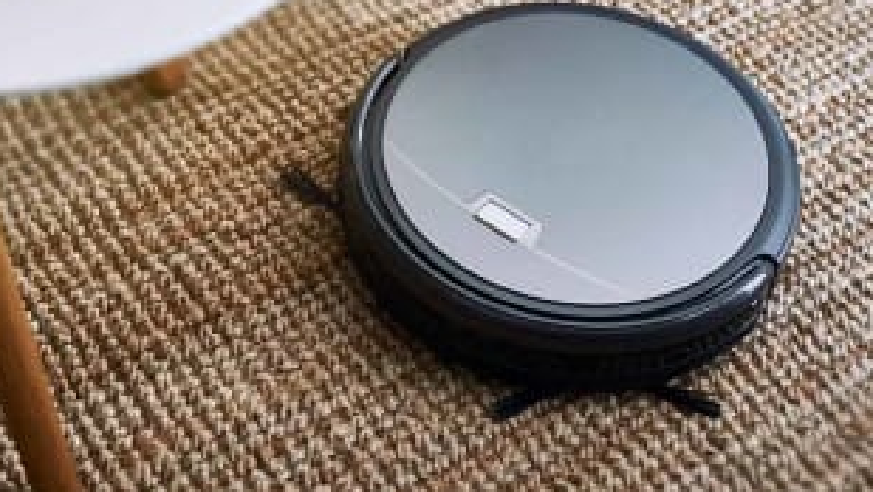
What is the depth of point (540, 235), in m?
0.980
